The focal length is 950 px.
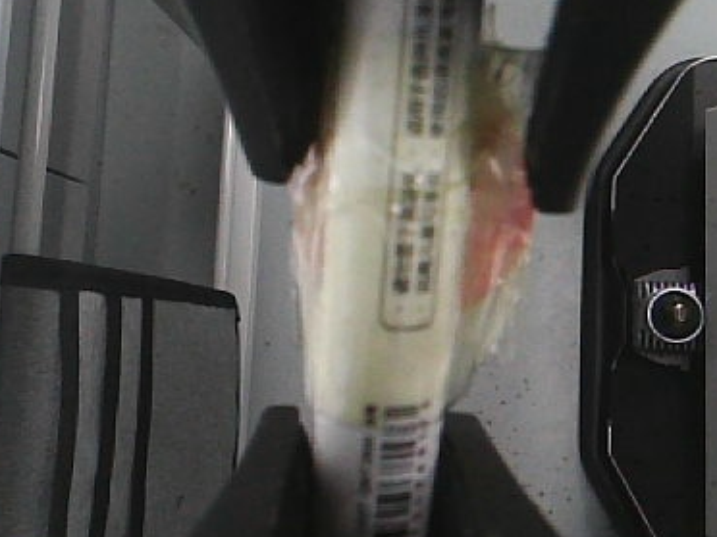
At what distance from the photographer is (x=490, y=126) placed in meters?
0.084

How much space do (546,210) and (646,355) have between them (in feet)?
2.602

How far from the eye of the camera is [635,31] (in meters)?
0.072

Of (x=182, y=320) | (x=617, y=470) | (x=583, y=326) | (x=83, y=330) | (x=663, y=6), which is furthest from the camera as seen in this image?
(x=583, y=326)

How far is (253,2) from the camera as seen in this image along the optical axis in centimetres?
7.8

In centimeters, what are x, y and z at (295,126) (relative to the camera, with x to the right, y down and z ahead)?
(-0.6, -1.4, 9.1)

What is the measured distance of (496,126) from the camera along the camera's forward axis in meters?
0.084

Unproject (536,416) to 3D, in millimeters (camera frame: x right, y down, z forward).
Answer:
(182, 151, 977)

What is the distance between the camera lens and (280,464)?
0.319ft

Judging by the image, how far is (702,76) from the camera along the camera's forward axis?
890mm

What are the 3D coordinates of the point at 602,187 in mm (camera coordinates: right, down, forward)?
(241, -80, 932)

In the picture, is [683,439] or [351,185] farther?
[683,439]

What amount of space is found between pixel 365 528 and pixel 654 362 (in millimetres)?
803

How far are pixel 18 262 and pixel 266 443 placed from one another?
0.881ft

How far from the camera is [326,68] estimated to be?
0.292 feet

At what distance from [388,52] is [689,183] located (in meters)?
0.847

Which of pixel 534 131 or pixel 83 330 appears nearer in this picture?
pixel 534 131

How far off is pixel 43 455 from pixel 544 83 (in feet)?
1.051

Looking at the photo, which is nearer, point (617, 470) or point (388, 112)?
point (388, 112)

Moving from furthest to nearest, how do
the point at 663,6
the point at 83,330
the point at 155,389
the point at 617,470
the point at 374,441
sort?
the point at 617,470, the point at 155,389, the point at 83,330, the point at 374,441, the point at 663,6

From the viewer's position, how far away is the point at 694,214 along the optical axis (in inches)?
33.88

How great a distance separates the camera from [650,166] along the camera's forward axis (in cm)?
89.0

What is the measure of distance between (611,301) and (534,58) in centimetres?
84.9
